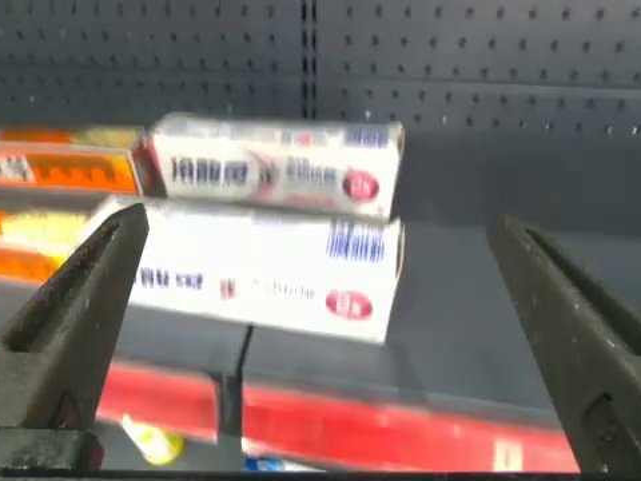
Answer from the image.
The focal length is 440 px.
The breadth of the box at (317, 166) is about 6.5 cm.
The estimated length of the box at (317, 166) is 19.8 cm.
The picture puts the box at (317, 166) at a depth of 33.7 cm.
